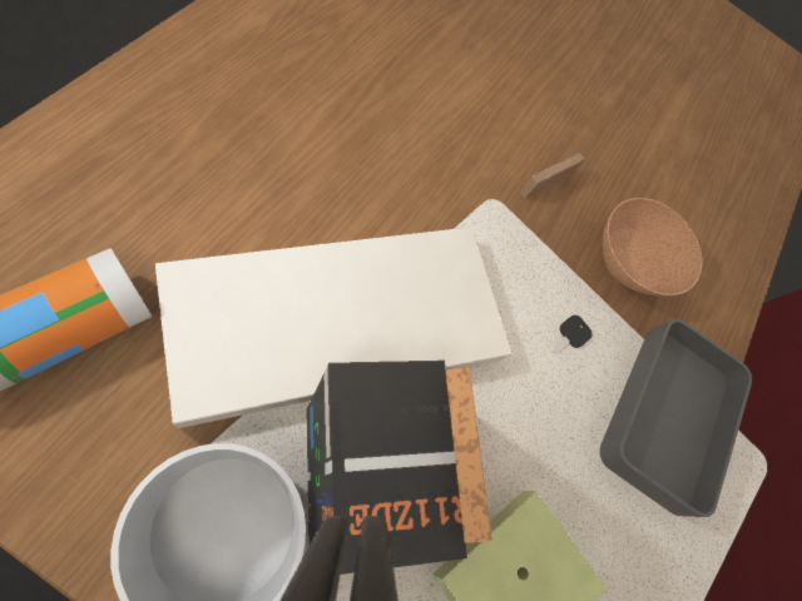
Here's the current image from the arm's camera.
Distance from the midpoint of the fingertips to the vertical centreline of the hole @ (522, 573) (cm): 15.7 cm
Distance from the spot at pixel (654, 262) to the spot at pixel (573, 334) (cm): 12.1 cm
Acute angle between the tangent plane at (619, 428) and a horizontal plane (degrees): 89°
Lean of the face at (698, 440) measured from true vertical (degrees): 90°
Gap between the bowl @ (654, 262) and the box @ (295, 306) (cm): 11.4 cm
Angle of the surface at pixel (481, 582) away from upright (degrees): 90°
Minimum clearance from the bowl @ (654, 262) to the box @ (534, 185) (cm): 5.4 cm
